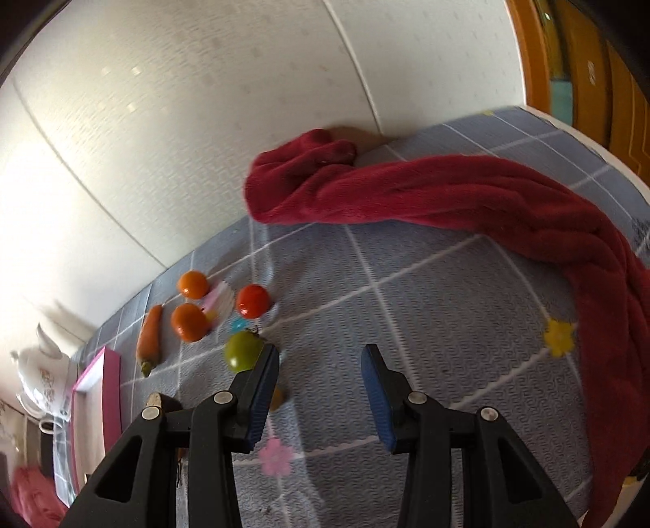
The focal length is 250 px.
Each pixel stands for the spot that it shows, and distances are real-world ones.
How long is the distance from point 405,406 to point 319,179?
0.200m

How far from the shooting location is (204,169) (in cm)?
27.4

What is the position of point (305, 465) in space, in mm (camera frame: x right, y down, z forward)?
(-9, 117, 130)

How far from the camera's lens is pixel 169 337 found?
257 millimetres

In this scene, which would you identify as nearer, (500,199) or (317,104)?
(500,199)

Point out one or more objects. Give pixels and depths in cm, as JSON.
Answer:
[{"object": "cloth", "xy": [467, 193], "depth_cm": 14.8}]

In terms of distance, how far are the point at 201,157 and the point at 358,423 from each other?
1.069 ft

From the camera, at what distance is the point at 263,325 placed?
0.209 m

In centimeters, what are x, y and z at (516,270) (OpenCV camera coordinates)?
(14.6, -1.0, 14.3)

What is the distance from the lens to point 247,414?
0.070m

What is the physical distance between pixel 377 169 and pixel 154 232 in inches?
12.66

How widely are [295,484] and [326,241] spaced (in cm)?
20.7

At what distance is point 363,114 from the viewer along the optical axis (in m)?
0.273

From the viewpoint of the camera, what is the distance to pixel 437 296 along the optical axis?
162 millimetres

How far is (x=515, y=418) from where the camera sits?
9.6 cm

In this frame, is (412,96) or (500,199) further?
(412,96)

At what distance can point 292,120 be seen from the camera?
0.261 metres
